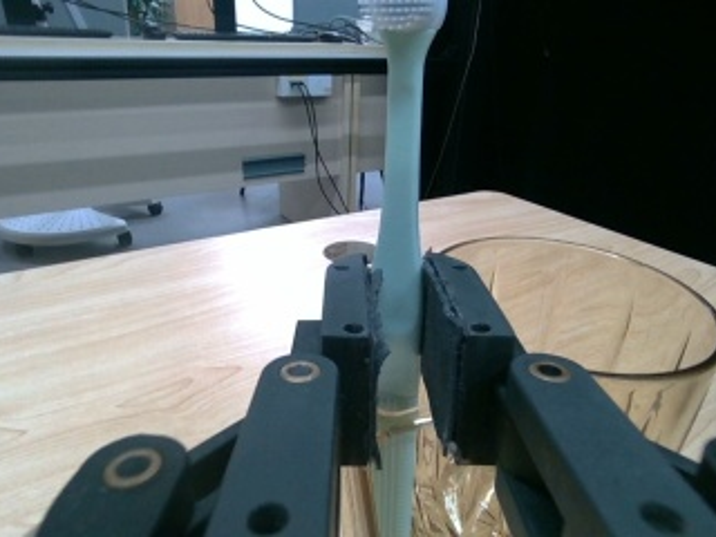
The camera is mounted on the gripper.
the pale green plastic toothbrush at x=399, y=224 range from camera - 0.10 m.
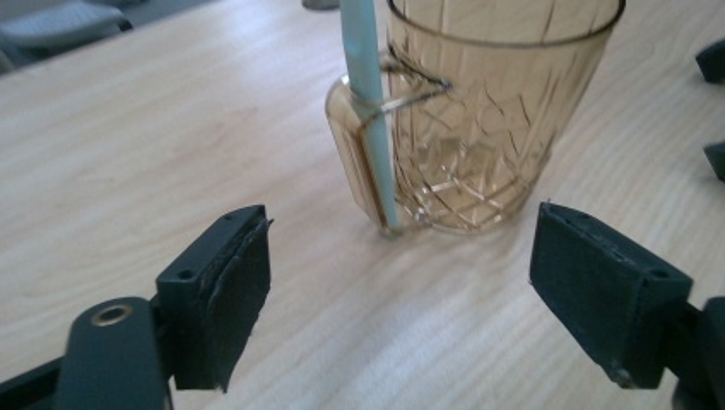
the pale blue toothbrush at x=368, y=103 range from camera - 0.12 m.
